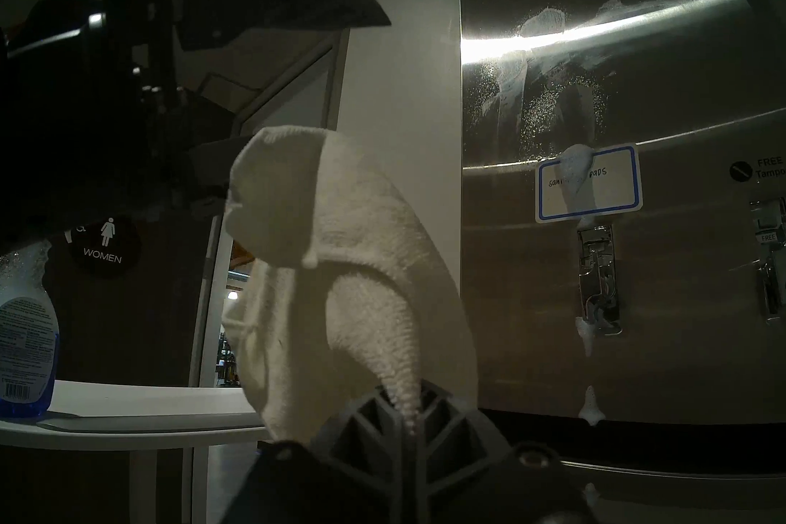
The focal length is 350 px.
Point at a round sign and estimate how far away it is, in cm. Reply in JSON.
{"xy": [105, 248], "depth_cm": 129.4}
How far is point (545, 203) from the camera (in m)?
0.296
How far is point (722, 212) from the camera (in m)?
0.209
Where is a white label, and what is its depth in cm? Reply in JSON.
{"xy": [611, 189], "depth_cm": 26.2}
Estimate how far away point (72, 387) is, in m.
0.545
